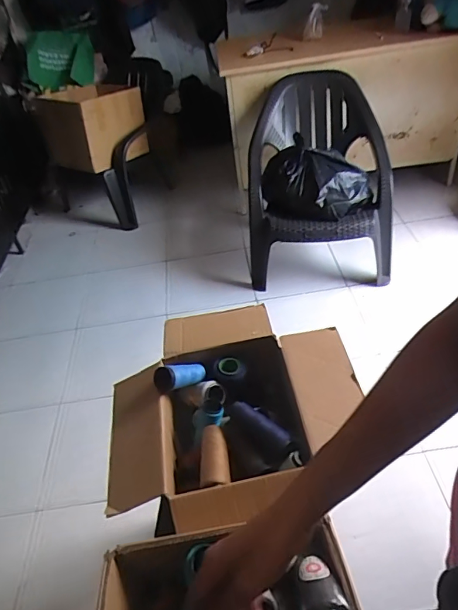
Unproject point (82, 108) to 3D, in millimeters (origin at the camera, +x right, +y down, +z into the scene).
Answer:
(-626, -844, 1967)

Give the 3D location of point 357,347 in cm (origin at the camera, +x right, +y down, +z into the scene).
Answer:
(48.5, 16.0, 173.4)

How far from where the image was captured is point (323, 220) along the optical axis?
174.7cm

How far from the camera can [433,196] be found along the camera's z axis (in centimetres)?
226.9

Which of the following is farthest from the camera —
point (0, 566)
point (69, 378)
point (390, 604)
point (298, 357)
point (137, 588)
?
point (69, 378)

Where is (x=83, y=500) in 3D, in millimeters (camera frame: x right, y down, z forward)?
(-446, 601, 1408)

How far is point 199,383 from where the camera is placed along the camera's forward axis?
0.85m

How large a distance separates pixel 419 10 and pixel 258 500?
221.9 centimetres

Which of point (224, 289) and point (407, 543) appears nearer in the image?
point (407, 543)

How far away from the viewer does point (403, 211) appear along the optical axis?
2.23m

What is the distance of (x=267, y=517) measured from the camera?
1.299 feet

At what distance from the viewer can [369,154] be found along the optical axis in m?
2.19

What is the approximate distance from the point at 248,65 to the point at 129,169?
79.1cm

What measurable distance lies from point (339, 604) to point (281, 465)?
0.24 m

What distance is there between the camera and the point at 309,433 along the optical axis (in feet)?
2.45

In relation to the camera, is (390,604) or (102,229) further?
(102,229)

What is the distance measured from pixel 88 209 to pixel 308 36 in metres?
1.42

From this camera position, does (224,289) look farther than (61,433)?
Yes

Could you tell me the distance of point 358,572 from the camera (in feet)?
3.81

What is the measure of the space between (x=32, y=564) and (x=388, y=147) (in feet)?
7.11

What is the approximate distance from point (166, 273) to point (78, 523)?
3.594 ft

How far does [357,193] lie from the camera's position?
174.2 centimetres

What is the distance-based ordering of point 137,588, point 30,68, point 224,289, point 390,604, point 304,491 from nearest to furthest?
point 304,491
point 137,588
point 390,604
point 224,289
point 30,68
